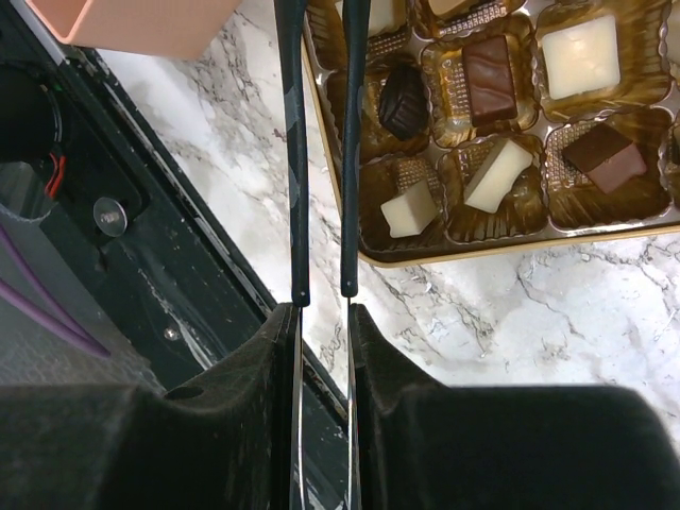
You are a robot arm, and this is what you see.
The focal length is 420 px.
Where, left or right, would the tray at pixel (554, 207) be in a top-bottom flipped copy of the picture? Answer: right
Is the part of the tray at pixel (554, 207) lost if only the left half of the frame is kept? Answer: yes
